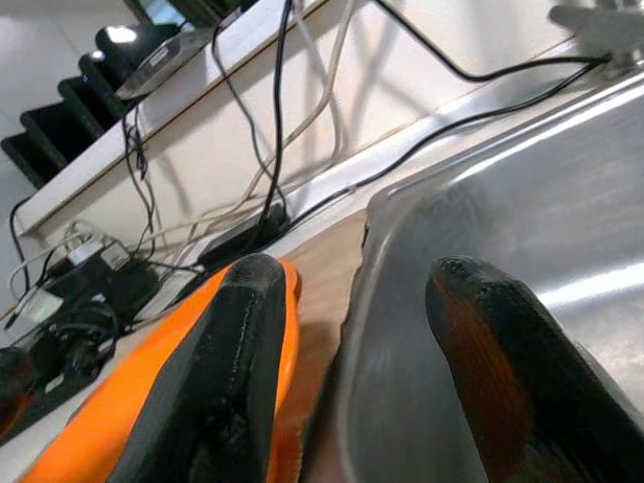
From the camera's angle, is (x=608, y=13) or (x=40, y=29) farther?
(x=40, y=29)

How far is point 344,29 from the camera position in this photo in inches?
15.83

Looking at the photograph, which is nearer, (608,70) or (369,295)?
(369,295)

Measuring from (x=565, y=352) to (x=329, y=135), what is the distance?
49.2cm

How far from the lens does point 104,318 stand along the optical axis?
0.59 meters

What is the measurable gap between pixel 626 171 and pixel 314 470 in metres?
0.36

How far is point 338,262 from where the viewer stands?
13.98 inches

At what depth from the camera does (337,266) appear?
35.1 cm

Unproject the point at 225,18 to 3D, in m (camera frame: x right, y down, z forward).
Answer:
(-0.121, -0.280, 0.513)

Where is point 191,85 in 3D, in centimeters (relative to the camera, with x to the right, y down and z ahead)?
(-16.4, -19.6, 51.6)

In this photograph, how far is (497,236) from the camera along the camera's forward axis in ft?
1.33

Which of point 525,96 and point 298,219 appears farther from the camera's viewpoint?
point 298,219

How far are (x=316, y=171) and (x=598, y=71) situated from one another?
0.33m

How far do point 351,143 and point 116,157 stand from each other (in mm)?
353

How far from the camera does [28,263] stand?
73.4 cm

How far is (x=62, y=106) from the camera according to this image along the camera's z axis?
2.323ft

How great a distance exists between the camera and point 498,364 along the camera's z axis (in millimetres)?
67
